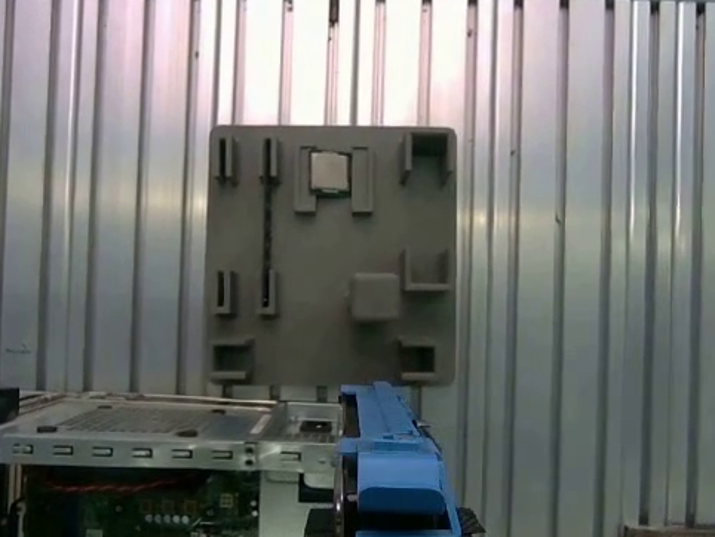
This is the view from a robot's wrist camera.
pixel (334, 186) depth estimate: 49 centimetres
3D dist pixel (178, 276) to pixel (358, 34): 26 centimetres
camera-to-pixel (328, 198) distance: 50 centimetres
